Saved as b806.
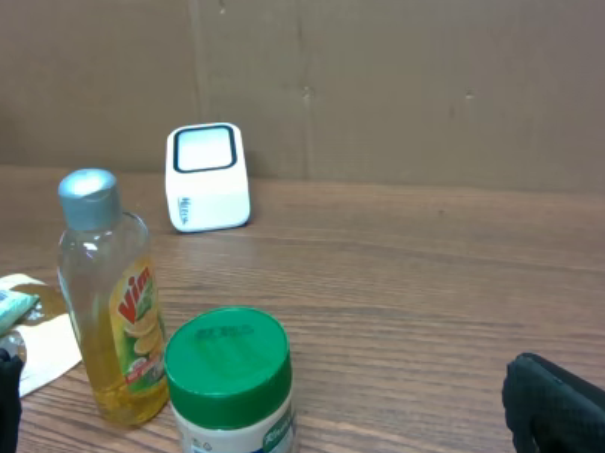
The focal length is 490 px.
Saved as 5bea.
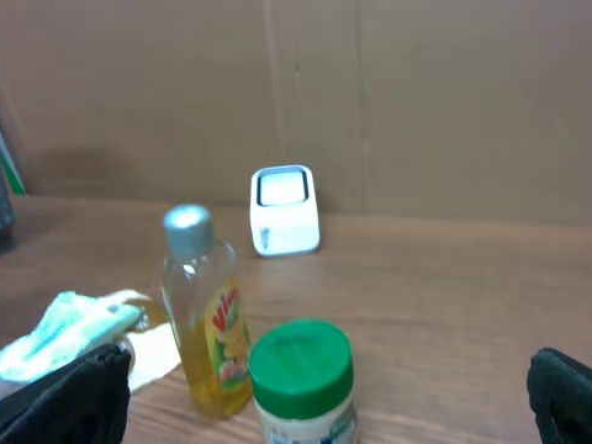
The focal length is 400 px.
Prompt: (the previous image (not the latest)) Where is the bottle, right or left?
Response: Left.

